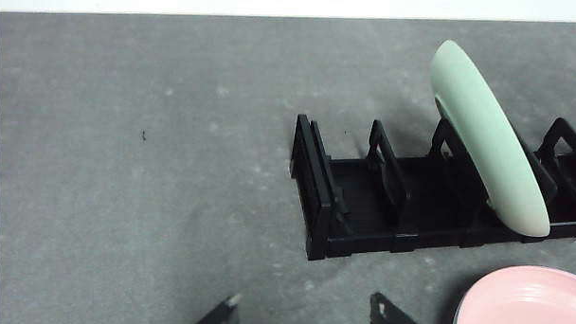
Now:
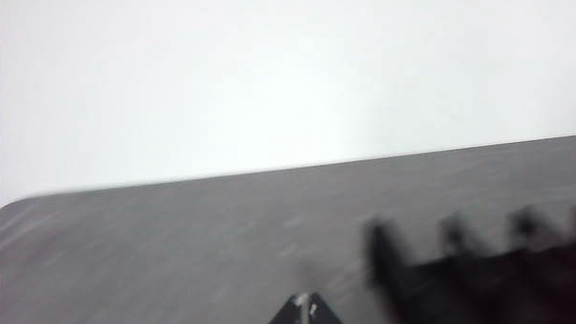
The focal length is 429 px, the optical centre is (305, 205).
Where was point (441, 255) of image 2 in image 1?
[357, 150]
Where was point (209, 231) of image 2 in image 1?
[122, 94]
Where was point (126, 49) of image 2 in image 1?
out of view
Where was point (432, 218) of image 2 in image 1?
[357, 106]
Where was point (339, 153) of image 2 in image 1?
[275, 8]
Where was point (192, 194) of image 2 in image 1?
[102, 41]
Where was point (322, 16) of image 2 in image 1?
out of view
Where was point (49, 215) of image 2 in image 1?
out of view
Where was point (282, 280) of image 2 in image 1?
[200, 164]
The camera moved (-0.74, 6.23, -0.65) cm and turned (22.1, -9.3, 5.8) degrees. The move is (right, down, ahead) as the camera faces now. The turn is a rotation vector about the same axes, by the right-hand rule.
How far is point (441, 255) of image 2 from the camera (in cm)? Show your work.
Match in image 1: (357, 150)
Lens distortion: small
With the camera's turn undone = (357, 150) rotated by (-22.1, 9.3, -5.8) degrees = (435, 310)
Parallax in y = 310 - 255 = 55 px
Pixels from centre = 310 - 205 = 105 px
Depth = (focal length * move down - pixels from centre * move ahead) / parallax = (429 * 6.23 - 105 * (-0.65)) / 55 = (2672.67 - (-68.25)) / 55 = 2740.92 / 55 = 49.8 cm
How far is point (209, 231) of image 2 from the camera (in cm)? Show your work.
Match in image 1: (122, 94)
Lens distortion: small
With the camera's turn undone = (122, 94) rotated by (-22.1, 9.3, -5.8) degrees = (201, 278)
Parallax in y = 278 - 231 = 47 px
Pixels from centre = 278 - 205 = 73 px
Depth = (focal length * move down - pixels from centre * move ahead) / parallax = (429 * 6.23 - 73 * (-0.65)) / 47 = (2672.67 - (-47.45)) / 47 = 2720.12 / 47 = 57.9 cm
